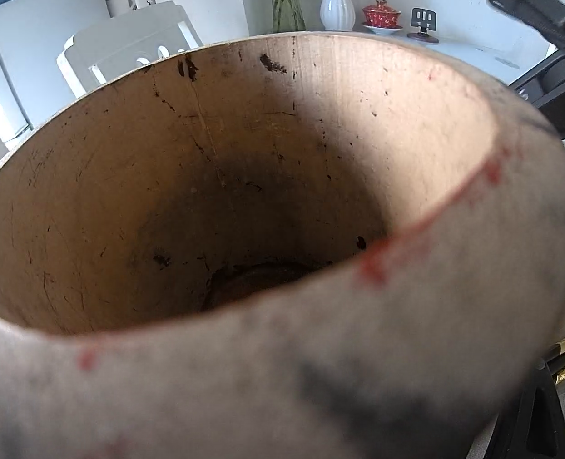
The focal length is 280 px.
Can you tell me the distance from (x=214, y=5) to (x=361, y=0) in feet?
1.39

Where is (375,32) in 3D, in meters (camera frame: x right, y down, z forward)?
(0.273, -0.555, 0.609)

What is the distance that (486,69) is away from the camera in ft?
1.48

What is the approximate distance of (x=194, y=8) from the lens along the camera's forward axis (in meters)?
0.55

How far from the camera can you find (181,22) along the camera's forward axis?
0.49m

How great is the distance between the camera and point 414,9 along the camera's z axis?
0.54 meters

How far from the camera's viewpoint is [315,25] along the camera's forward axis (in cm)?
65.8

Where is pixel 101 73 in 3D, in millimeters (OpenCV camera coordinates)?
(-275, -233, 305)

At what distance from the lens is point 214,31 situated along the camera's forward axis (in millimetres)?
613

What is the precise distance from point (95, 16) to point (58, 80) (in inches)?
11.93

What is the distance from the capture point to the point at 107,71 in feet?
1.04

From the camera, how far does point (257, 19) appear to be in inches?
23.86

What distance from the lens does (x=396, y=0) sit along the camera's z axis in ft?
1.79

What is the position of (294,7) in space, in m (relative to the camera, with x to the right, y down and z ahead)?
(0.043, -0.625, 0.601)
